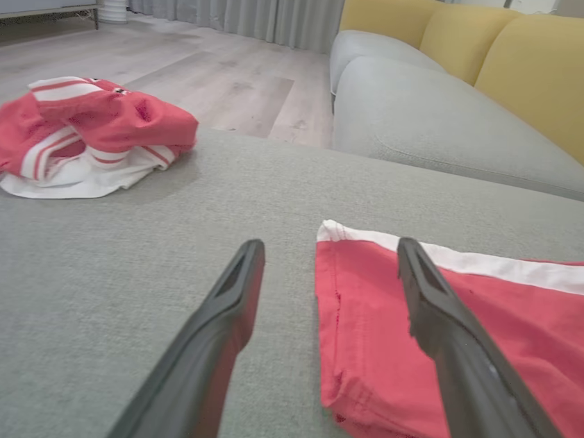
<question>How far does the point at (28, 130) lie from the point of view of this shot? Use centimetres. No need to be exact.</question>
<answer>Approximately 31 cm.</answer>
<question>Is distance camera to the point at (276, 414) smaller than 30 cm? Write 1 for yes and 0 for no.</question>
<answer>1</answer>
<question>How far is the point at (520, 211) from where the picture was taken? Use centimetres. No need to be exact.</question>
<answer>Approximately 38 cm.</answer>
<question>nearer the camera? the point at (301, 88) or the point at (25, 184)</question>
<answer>The point at (25, 184).</answer>
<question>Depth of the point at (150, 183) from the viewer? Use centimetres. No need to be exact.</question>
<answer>Approximately 32 cm.</answer>
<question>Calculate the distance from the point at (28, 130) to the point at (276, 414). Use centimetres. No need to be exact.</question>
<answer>Approximately 31 cm.</answer>
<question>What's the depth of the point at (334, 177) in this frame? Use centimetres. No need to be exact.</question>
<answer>Approximately 38 cm.</answer>
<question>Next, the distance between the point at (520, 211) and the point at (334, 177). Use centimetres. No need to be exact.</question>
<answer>Approximately 23 cm.</answer>
